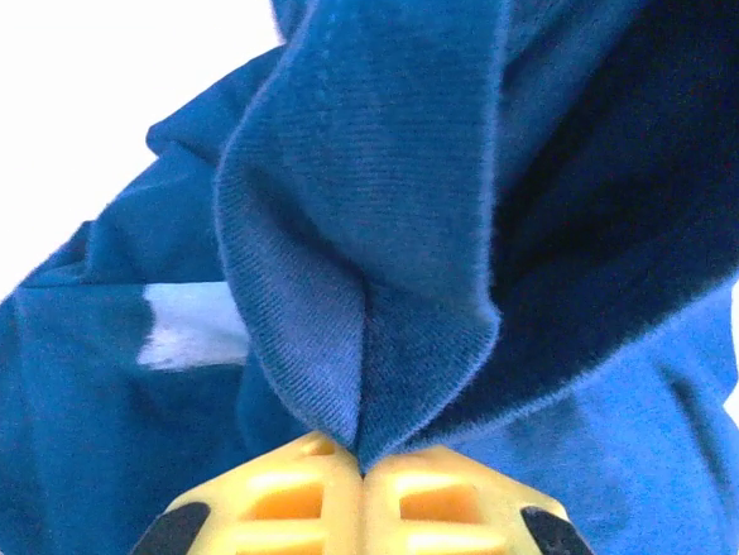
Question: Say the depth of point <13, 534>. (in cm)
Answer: 16.0 cm

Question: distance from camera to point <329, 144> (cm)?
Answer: 6.9 cm

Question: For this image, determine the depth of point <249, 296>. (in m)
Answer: 0.078 m

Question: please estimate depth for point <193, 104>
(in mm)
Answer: 242 mm

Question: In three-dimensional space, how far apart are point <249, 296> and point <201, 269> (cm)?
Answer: 11.7 cm

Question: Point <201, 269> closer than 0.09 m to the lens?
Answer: no

